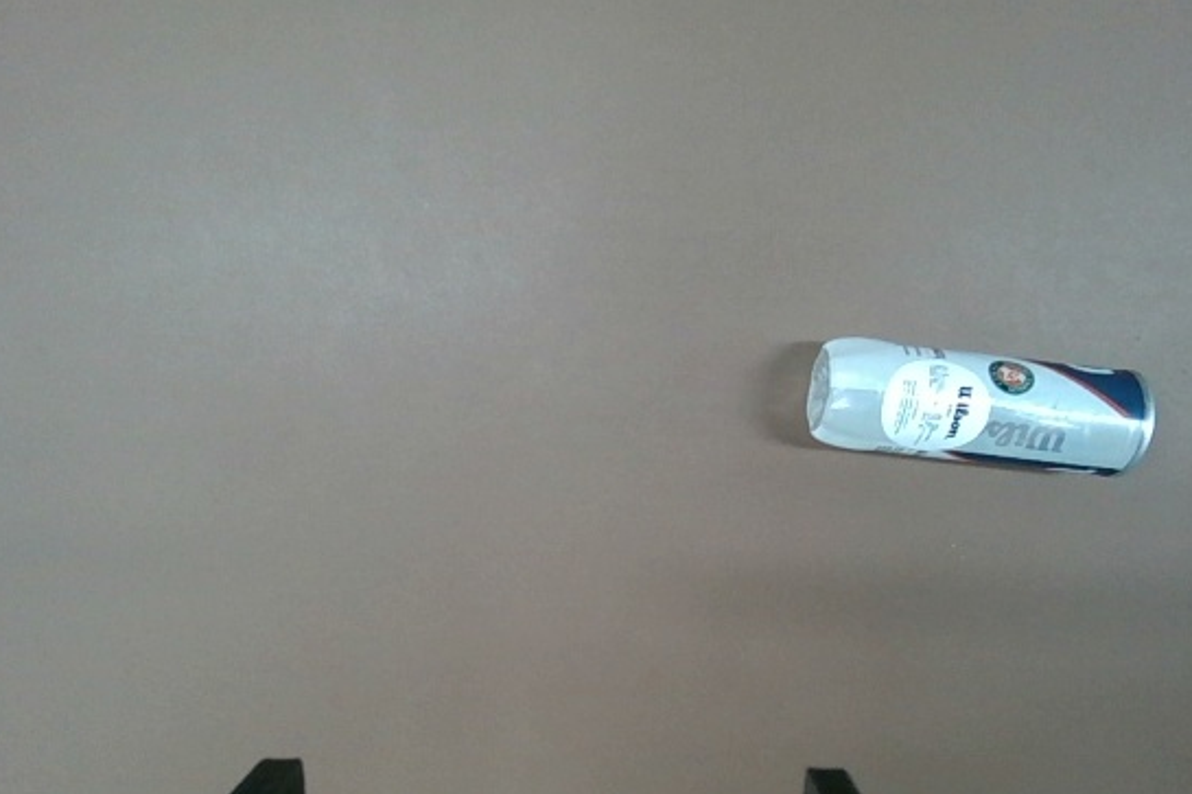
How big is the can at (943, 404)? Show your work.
Physical size ≈ 22.3 cm
Edges: (807, 388), (1152, 431)
Apparent size = √((1152 − 807)² + (431 − 388)²) = 348 px
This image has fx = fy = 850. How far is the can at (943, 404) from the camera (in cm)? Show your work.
Depth = focal length × physical size ÷ apparent size = 850 × 22.3 ÷ 348 = 54.5 cm
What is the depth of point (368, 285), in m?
0.61
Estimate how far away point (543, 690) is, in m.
0.66
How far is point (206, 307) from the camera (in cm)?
61.8
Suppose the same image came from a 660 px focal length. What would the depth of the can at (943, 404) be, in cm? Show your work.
Depth = focal length × physical size ÷ apparent size = 660 × 22.3 ÷ 348 = 42.3 cm
